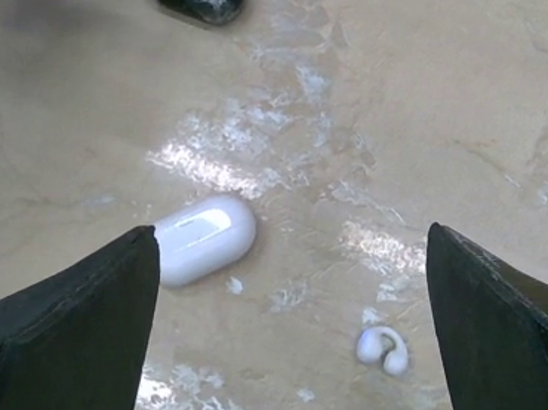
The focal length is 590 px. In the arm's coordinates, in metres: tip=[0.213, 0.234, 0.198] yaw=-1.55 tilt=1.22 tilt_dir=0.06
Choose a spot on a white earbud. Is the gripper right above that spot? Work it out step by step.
White earbud: at (378, 341)
Spot straight below the gripper: (334, 312)
Offset right in the image ≈ 0.024 m
Offset up in the image ≈ -0.015 m
Image right, in the arm's axes = (cos(yaw), sin(yaw)) = (cos(-1.55), sin(-1.55)) = (0.021, -1.000)
Image up, in the arm's axes = (-sin(yaw), cos(yaw)) = (1.000, 0.021)
Move = offset right · image right + offset up · image up = 0.024 · (0.021, -1.000) + (-0.015) · (1.000, 0.021) = (-0.014, -0.024) m
New position = tip + move = (0.213, 0.234) + (-0.014, -0.024) = (0.199, 0.210) m
Length of the move = √((-0.014)² + (-0.024)²) = 0.028 m
Lined up (within 0.02 m)? 0.028 ≥ 0.02, so no
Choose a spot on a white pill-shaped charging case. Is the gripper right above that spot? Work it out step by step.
White pill-shaped charging case: at (206, 234)
Spot straight below the gripper: (334, 312)
Offset right in the image ≈ -0.066 m
Offset up in the image ≈ 0.039 m
Image right, in the arm's axes = (cos(yaw), sin(yaw)) = (cos(-1.55), sin(-1.55)) = (0.021, -1.000)
Image up, in the arm's axes = (-sin(yaw), cos(yaw)) = (1.000, 0.021)
Move = offset right · image right + offset up · image up = -0.066 · (0.021, -1.000) + 0.039 · (1.000, 0.021) = (0.038, 0.067) m
New position = tip + move = (0.213, 0.234) + (0.038, 0.067) = (0.251, 0.301) m
Length of the move = √(0.038² + 0.067²) = 0.077 m
Lined up (within 0.02 m)? 0.077 ≥ 0.02, so no
